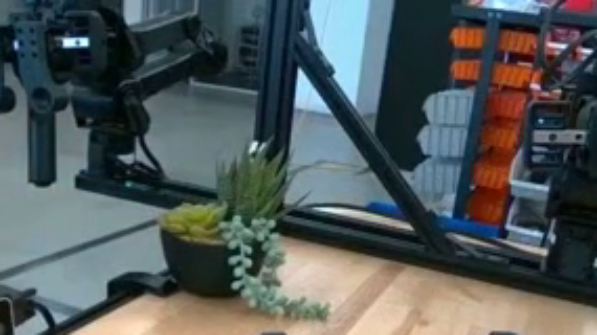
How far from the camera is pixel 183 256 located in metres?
0.617

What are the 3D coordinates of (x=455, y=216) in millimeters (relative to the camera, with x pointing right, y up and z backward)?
(704, -224, -3013)

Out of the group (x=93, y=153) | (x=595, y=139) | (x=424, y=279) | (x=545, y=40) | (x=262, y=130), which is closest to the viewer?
(x=595, y=139)

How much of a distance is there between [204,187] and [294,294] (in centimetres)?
27.0

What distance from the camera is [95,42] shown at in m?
0.846

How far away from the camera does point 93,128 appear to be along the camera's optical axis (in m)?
0.909

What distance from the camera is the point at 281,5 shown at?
2.617 feet

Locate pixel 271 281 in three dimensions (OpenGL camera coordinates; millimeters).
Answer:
(-26, -109, -639)

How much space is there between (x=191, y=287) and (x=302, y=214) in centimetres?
28.5

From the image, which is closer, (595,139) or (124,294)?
(595,139)

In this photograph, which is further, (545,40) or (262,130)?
(545,40)

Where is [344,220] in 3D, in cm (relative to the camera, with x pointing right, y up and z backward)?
(6.0, -7.0, -87.1)

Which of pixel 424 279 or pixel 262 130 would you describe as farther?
pixel 262 130

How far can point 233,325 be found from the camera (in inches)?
22.97

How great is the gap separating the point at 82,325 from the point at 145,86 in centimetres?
41.5

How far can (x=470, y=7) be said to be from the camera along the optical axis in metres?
2.902

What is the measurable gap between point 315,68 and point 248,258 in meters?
0.275

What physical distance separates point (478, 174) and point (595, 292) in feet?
7.474

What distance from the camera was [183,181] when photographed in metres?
0.927

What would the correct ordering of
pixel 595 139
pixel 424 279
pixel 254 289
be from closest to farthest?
pixel 595 139 → pixel 254 289 → pixel 424 279

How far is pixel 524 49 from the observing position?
9.036 ft

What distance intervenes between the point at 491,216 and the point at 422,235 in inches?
89.11

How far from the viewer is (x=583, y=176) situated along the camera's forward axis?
68.9 centimetres
